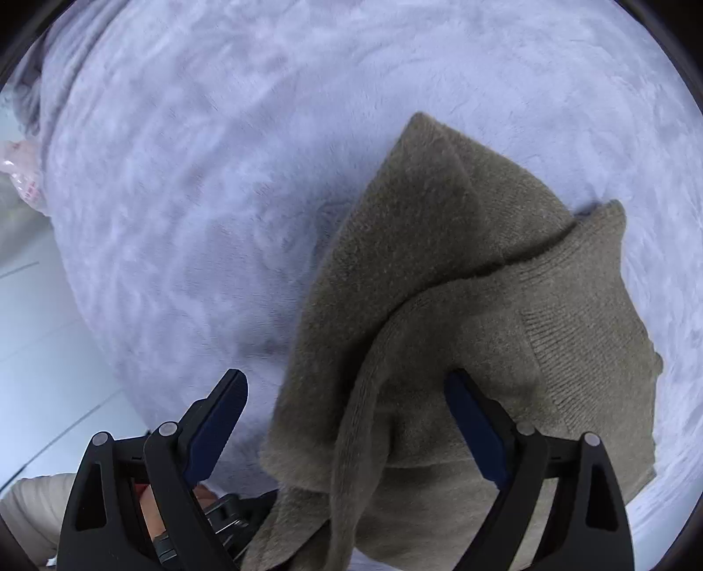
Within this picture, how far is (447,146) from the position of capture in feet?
0.276

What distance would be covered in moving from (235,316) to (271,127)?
0.106m

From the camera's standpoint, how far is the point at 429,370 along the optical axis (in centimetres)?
10.7

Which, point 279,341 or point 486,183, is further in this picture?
point 279,341

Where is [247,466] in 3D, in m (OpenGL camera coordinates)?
(-0.087, -0.148, -0.197)

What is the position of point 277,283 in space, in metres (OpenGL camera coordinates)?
(-0.034, 0.009, -0.135)

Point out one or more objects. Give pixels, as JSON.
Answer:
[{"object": "pale floor", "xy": [39, 343]}]

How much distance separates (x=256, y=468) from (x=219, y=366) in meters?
0.106

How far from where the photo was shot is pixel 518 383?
0.096m

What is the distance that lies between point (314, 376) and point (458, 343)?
2.34 inches

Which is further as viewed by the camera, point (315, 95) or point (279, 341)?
point (279, 341)

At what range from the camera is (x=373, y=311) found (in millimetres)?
100

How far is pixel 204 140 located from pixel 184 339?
5.27 inches

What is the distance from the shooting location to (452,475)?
0.400 ft

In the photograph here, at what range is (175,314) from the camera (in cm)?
16.4

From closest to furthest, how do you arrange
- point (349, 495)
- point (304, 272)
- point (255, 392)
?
point (349, 495)
point (304, 272)
point (255, 392)

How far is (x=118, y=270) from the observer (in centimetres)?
17.3

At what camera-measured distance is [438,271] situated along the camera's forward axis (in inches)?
3.82
